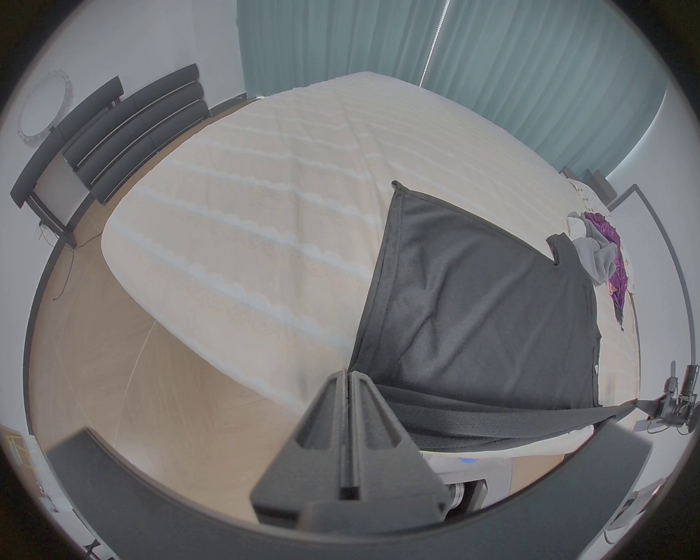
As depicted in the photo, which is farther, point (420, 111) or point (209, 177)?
point (420, 111)

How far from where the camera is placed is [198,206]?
0.21 meters

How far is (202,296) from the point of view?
173mm

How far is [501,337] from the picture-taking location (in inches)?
7.42

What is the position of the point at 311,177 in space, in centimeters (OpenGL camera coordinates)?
(-5.8, 15.4, -26.0)

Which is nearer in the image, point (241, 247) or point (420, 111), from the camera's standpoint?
point (241, 247)

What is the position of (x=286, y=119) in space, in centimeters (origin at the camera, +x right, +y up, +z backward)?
(-14.8, 37.4, -34.3)

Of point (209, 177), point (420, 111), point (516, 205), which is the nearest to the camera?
point (209, 177)

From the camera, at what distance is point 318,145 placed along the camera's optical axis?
0.30 metres

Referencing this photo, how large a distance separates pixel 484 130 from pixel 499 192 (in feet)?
1.86

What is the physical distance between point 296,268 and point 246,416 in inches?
22.37

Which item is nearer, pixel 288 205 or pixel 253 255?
pixel 253 255

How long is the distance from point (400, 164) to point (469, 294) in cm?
25.4

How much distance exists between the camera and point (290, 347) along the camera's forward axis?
169 millimetres

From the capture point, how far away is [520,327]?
19.8 centimetres

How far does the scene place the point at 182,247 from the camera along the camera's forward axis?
0.19 m

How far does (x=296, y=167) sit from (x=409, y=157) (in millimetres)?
220

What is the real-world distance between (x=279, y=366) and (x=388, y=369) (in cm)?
10.2

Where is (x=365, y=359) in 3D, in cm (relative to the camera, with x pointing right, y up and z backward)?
(1.4, -7.2, -16.3)

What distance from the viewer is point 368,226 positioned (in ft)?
0.78

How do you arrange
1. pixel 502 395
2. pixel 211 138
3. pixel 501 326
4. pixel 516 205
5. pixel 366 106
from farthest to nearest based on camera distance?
pixel 366 106
pixel 516 205
pixel 211 138
pixel 501 326
pixel 502 395

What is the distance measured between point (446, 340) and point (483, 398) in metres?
0.08

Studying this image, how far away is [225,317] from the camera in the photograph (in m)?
0.17
